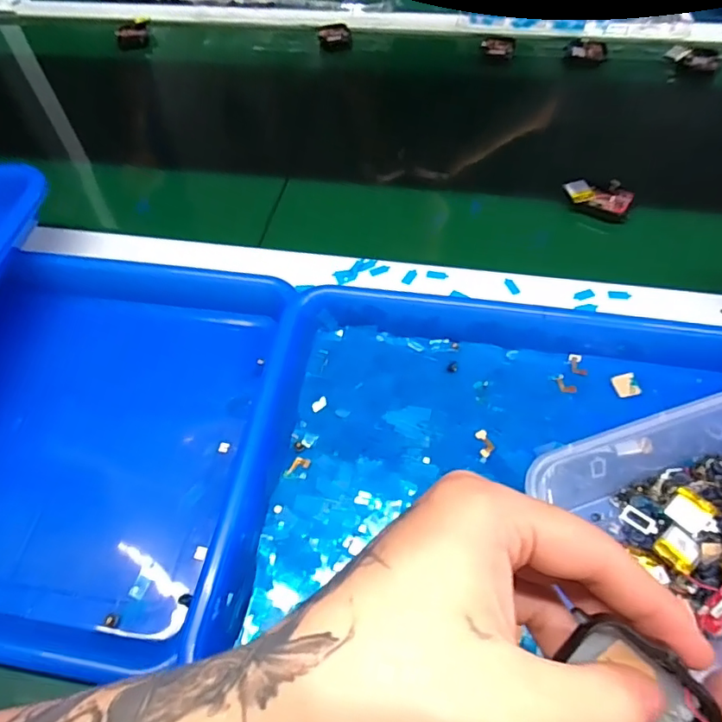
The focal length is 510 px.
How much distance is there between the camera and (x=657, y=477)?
0.937 feet

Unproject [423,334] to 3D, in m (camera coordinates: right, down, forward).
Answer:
(0.043, -0.018, 0.347)

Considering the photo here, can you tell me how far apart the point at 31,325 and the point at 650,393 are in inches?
16.66

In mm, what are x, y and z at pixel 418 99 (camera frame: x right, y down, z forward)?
(106, -483, 945)

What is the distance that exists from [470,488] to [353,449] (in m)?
0.159

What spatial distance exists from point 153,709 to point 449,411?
222 mm

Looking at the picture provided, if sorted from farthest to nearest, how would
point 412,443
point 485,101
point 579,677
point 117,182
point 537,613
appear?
point 117,182
point 485,101
point 412,443
point 537,613
point 579,677

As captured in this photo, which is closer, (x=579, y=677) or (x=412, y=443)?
(x=579, y=677)

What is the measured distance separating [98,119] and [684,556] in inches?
45.10

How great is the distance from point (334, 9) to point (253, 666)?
69.7cm

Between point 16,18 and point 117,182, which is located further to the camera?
point 117,182

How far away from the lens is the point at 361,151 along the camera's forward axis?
1046mm

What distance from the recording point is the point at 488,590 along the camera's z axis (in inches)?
5.45

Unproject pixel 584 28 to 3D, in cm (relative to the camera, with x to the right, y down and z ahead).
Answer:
(25.9, -38.6, 59.4)

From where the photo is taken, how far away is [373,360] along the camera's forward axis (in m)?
0.341

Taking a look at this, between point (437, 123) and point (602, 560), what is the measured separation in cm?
95.1

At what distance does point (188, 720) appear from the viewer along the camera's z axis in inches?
5.10

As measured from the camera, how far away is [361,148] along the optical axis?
1.045m

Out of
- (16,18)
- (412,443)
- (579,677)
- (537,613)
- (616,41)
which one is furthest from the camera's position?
(16,18)

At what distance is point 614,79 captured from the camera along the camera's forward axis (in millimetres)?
577

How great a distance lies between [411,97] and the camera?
0.946 m

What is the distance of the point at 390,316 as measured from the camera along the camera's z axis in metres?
0.347

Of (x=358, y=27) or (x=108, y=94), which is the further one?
(x=108, y=94)
